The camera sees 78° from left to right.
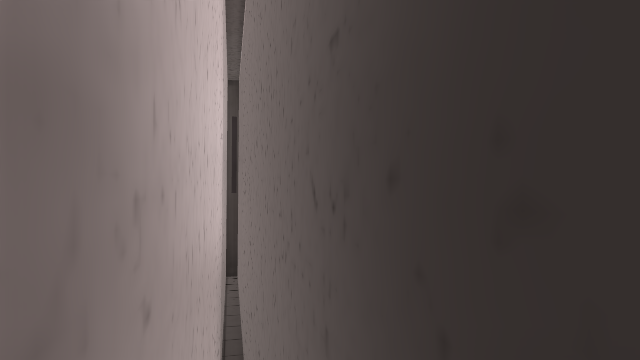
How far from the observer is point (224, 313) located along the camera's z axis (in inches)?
146.69

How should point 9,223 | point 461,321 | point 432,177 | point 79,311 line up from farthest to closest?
1. point 432,177
2. point 461,321
3. point 79,311
4. point 9,223

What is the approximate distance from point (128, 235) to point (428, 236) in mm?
155

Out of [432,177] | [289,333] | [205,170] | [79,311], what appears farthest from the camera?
[205,170]

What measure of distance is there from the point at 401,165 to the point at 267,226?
0.873 metres

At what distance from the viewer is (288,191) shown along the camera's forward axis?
2.265 feet

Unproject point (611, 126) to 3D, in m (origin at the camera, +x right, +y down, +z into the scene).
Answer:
(0.077, -0.014, 0.105)

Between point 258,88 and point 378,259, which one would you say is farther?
point 258,88

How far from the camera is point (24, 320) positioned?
0.103 metres

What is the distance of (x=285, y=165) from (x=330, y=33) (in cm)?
35.6

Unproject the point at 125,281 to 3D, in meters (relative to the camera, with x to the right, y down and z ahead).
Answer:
(-0.099, 0.052, 0.203)

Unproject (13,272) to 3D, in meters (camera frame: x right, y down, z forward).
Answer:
(-0.075, 0.023, 0.098)

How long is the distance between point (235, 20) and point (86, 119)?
3544 millimetres

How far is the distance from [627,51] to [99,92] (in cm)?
17.7

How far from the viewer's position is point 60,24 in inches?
4.86

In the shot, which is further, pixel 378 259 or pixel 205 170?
pixel 205 170

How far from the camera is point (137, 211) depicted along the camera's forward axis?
22.8 centimetres

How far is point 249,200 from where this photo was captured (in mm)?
2110

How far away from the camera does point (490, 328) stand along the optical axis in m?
0.153

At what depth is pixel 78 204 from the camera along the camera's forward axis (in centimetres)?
13.9

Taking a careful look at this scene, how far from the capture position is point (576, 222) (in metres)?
0.115

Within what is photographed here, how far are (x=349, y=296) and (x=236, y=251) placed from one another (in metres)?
5.122

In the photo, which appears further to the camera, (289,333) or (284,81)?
(284,81)
